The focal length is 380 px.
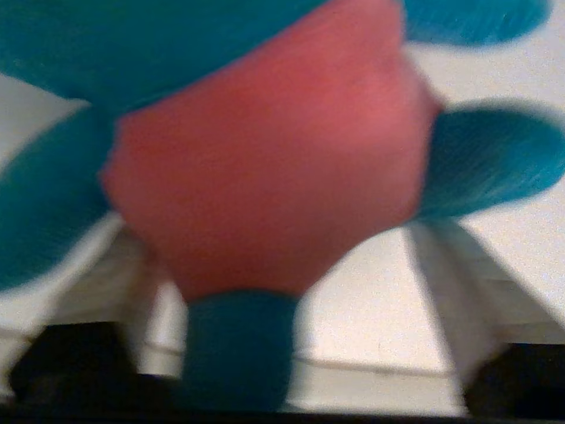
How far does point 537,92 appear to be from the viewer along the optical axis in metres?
0.24

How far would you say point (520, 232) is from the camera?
24.6 cm

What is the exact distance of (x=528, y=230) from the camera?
0.815ft

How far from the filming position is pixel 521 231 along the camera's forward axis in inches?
9.69

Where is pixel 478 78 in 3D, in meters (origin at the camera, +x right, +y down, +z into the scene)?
(0.109, -0.075, 0.220)

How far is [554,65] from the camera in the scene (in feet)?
0.79

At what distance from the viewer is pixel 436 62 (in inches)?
8.14

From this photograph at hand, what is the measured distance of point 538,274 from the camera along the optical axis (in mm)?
257

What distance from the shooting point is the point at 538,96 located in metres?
0.24

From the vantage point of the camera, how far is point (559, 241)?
0.851ft
